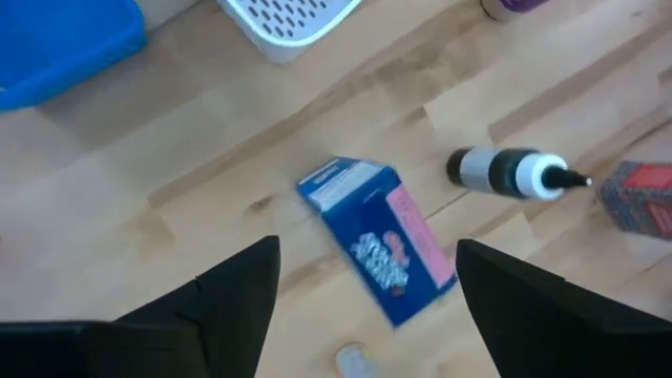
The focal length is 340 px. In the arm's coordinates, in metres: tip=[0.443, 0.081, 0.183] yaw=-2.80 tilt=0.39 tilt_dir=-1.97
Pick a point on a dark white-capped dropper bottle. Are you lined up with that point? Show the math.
Dark white-capped dropper bottle: pixel (508, 172)
Spot straight below the gripper: (336, 229)
Error right in the image ~ 0.125 m
Error up in the image ~ 0.024 m
Image right, in the arm's axes = (cos(yaw), sin(yaw)) = (cos(-2.80), sin(-2.80)) = (-0.942, -0.335)
Image up, in the arm's axes = (-sin(yaw), cos(yaw)) = (0.335, -0.942)
Move = error right * image right + error up * image up = 0.125 * (-0.942, -0.335) + 0.024 * (0.335, -0.942) = (-0.110, -0.064) m
Target = tip + move = (0.443, 0.081) + (-0.110, -0.064) = (0.333, 0.017) m
Distance to move = sqrt((-0.110)**2 + (-0.064)**2) = 0.127 m
Lined up (within 0.02 m)? 0.127 >= 0.02, so no
